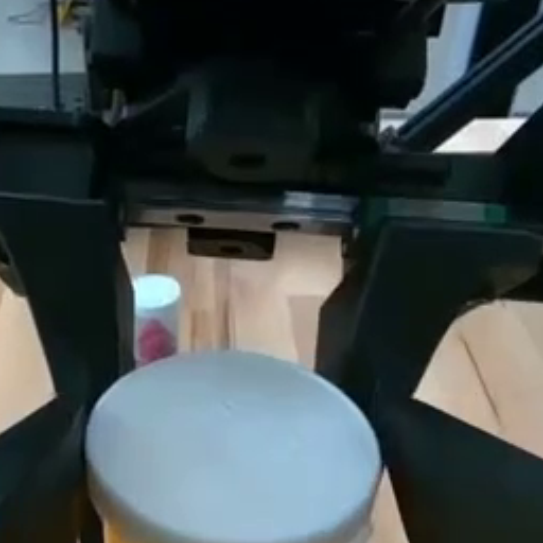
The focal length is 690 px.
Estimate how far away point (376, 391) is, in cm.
12.5
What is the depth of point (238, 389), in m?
0.114
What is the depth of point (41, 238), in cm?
11.8
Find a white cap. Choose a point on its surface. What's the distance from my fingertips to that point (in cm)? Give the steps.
Where the fingertips would meet: at (241, 425), depth ≈ 11.0 cm
White cap: at (230, 440), depth ≈ 10.4 cm
Ahead = object depth − fingertip depth = 10.4 − 11.0 = -0.6 cm
Right of the fingertips ≈ -0.2 cm
Down from the fingertips ≈ 0.1 cm
Distance = √(ahead² + right² + down²) = √((-0.6)² + (-0.2)² + 0.1²) = 0.6 cm
